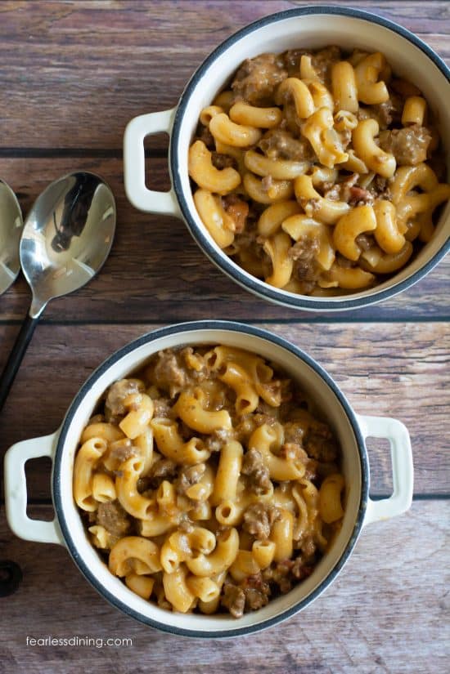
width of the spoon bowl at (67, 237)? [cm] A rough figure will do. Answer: 4 cm, roughly.
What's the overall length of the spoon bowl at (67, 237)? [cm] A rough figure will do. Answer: Roughly 7 cm at its longest.
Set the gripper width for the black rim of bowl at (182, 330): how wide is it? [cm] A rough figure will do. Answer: My estimate is 13 cm.
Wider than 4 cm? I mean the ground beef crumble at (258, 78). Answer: No
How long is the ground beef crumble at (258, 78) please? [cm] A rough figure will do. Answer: Looks like 3 cm.
